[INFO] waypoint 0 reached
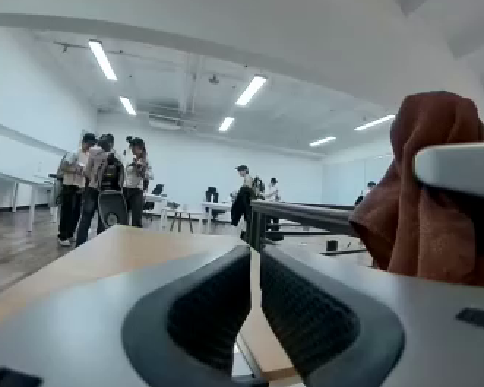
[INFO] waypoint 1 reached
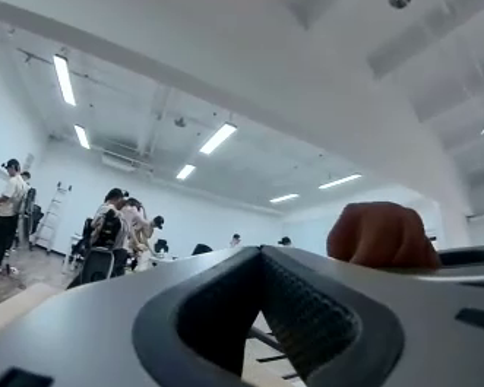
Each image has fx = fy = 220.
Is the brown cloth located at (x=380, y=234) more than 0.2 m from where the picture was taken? No
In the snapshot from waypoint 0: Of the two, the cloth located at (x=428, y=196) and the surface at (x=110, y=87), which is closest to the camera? cloth located at (x=428, y=196)
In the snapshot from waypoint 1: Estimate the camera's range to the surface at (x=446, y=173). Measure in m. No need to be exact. 3.7
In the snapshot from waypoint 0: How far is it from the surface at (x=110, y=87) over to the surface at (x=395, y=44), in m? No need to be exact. 6.4
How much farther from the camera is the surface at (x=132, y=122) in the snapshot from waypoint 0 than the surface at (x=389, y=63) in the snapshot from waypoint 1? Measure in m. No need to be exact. 3.8
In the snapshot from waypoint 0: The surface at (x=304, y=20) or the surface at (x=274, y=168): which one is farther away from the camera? surface at (x=274, y=168)
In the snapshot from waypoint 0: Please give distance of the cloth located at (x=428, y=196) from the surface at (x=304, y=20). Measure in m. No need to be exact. 2.3
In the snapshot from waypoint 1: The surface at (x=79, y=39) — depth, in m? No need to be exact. 1.1
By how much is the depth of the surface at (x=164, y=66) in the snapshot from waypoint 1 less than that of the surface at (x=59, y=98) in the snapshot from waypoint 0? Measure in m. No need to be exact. 2.9
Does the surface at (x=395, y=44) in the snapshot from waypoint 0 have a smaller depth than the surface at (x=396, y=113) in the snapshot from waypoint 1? Yes
